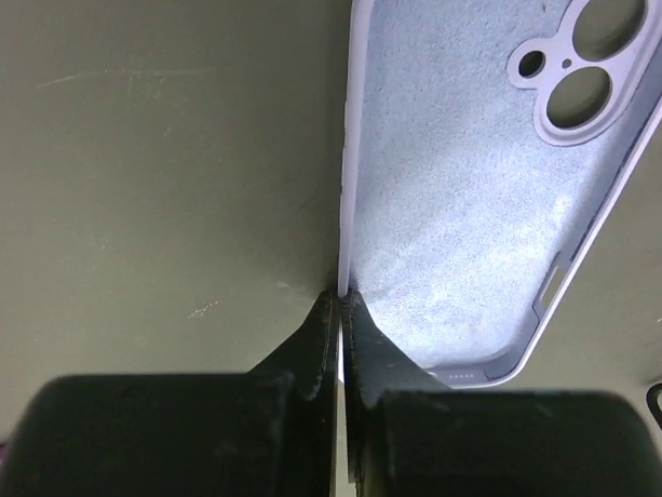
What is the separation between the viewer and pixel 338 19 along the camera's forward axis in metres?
0.093

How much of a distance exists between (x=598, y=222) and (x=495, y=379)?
3.26 inches

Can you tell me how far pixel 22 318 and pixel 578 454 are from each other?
0.170 metres

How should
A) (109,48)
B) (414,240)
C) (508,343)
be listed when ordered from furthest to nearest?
(508,343), (414,240), (109,48)

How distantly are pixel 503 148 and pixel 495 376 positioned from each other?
0.110m

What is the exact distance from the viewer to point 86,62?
3.76 inches

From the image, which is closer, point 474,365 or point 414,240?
point 414,240

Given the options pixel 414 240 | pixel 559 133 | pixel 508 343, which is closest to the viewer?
pixel 559 133

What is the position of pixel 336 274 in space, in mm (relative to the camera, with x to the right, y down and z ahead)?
(2, 9, 144)

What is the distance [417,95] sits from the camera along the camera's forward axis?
10.6 cm

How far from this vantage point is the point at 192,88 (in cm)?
10.1

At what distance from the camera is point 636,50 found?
10.1cm

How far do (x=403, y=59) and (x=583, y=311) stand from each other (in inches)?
5.15

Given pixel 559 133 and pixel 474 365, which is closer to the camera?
pixel 559 133

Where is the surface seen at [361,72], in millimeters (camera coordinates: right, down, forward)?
(7, -42, 101)

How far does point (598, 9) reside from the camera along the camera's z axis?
0.312 feet

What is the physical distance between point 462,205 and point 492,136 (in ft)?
0.074

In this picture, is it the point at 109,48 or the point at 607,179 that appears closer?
the point at 109,48

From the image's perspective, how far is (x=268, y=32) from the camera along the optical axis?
94 mm

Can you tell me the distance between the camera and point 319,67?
0.327 ft

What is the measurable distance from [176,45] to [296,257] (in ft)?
0.226

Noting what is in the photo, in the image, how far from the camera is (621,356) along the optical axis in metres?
0.194

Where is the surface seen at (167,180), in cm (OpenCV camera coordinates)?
(-4.5, -1.9, 11.6)
